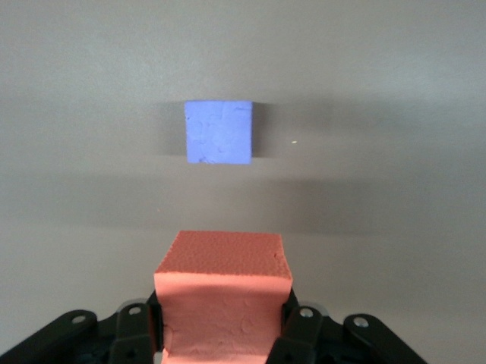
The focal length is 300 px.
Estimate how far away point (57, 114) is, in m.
0.326
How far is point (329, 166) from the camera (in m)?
0.337
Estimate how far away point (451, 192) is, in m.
0.342
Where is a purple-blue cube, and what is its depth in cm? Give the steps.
Position in the image: (218, 125)
Edges: (186, 131), (250, 131)
Size in pixels = 250 - 186 = 64 px
True size: about 5.9 cm
Distance = focal length * true size / size in pixels = 300 * 5.9 / 64 = 27.7 cm
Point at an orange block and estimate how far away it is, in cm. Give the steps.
Position in the image: (223, 283)
Edges: (158, 297), (287, 297)
Size in pixels = 287 - 158 = 129 px
True size: about 5.6 cm
Distance = focal length * true size / size in pixels = 300 * 5.6 / 129 = 13.0 cm
